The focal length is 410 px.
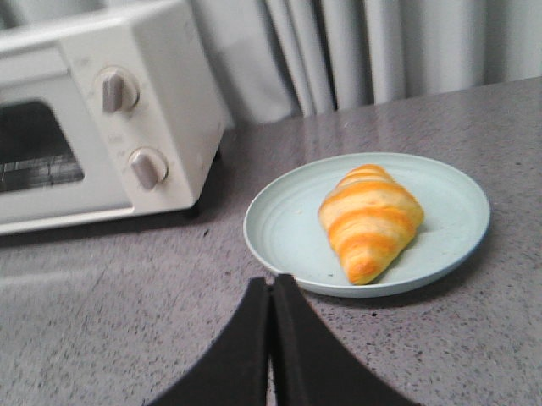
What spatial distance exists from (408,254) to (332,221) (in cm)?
6.4

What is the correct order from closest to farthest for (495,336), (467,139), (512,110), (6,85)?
(495,336)
(6,85)
(467,139)
(512,110)

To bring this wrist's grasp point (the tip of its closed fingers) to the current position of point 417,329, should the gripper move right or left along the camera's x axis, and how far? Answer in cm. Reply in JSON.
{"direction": "right", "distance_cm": 9.1}

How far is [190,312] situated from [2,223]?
0.834 feet

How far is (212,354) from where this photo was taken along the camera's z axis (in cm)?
7.6

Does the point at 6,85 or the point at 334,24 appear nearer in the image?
the point at 6,85

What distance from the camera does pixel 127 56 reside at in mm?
340

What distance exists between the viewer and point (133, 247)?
16.30 inches

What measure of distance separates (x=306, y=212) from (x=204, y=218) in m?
0.11

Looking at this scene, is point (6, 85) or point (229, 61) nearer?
point (6, 85)

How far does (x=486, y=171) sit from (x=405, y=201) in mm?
143

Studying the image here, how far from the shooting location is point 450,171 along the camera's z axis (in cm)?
37.7

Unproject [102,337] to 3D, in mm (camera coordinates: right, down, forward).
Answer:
(-129, 108, 315)

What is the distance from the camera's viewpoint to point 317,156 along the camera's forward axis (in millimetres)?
517

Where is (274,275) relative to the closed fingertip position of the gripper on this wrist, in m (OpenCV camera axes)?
(0.000, 0.030, 0.195)

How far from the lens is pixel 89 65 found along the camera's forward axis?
351 mm

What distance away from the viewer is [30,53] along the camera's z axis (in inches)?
14.06

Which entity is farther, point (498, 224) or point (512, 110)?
point (512, 110)

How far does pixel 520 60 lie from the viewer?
62.1 cm

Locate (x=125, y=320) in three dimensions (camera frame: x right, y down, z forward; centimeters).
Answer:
(-11.6, 9.8, 32.6)

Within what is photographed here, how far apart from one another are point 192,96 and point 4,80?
0.17m

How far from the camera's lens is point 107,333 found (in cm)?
31.7

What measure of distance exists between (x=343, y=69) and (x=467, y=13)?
0.18 meters

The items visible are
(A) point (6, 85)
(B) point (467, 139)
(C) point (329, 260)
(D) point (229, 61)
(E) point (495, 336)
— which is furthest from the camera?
(D) point (229, 61)

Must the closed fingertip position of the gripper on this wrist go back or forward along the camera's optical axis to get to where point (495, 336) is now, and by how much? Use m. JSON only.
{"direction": "forward", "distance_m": 0.135}

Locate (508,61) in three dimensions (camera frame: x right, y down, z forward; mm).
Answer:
(350, -198, 624)

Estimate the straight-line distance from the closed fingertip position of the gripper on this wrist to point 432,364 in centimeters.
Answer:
17.1
